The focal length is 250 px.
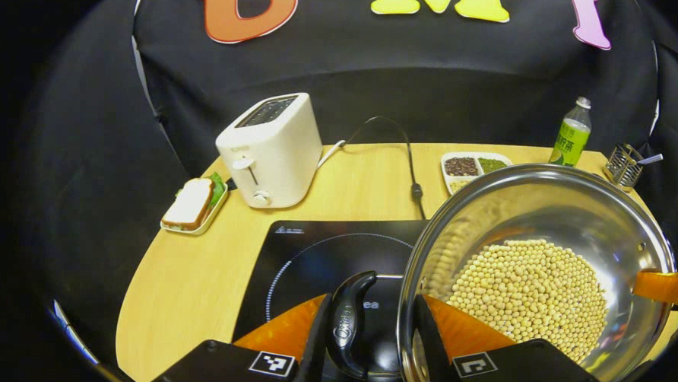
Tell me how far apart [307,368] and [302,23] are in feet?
2.114

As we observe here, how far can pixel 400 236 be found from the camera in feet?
0.919

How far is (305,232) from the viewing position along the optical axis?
1.009 feet

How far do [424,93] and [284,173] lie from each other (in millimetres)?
401

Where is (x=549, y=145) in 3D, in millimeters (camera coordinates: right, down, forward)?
(650, -170, 541)

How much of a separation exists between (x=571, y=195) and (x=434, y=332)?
199 millimetres

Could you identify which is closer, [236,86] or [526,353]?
[526,353]

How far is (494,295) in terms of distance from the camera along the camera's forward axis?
0.156 m

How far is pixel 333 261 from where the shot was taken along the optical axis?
266mm

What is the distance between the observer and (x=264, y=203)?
394 millimetres

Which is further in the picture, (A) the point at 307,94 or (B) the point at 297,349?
(A) the point at 307,94

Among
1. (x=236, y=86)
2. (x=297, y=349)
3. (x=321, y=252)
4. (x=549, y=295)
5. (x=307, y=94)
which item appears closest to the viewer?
(x=297, y=349)

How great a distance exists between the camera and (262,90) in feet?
1.865

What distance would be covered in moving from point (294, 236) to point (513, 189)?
0.839 ft

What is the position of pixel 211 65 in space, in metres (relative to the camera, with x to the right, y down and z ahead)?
(-0.368, -0.381, 0.517)

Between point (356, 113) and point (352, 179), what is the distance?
236mm

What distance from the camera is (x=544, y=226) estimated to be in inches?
6.93

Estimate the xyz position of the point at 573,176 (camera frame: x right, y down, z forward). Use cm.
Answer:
(21.0, -1.7, 14.4)

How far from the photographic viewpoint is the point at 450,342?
0.077 m

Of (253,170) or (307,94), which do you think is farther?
(307,94)

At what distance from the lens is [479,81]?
0.468m

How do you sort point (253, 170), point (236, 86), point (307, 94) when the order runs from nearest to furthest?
point (253, 170) → point (307, 94) → point (236, 86)

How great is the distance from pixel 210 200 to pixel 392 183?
351mm
